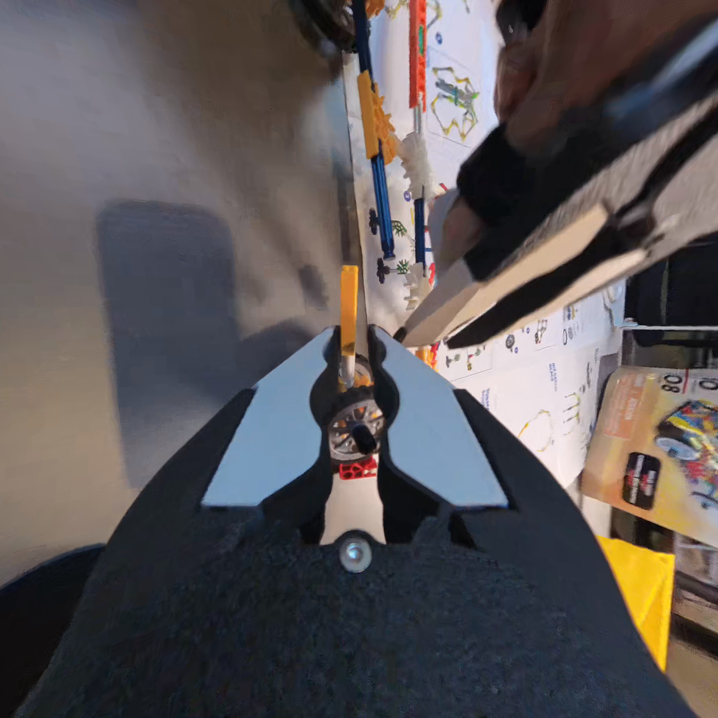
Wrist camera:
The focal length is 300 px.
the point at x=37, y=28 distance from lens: 0.10m
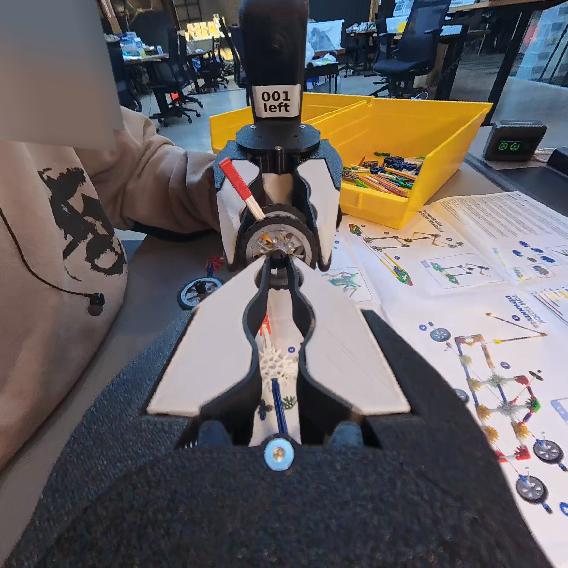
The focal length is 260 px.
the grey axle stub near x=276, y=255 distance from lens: 0.14m
